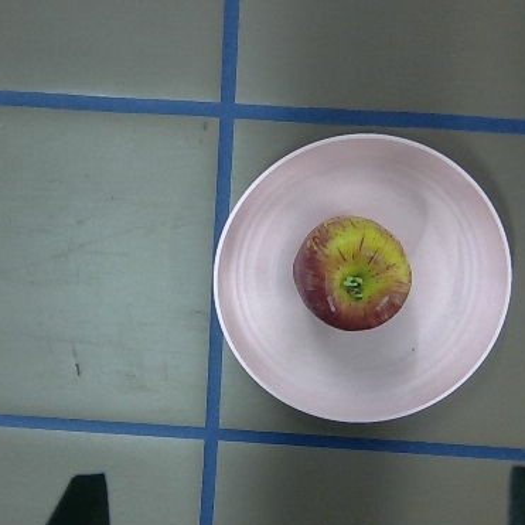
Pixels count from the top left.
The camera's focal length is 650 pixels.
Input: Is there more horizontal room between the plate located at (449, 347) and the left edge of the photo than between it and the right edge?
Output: yes
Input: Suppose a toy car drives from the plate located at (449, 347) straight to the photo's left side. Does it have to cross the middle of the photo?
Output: yes
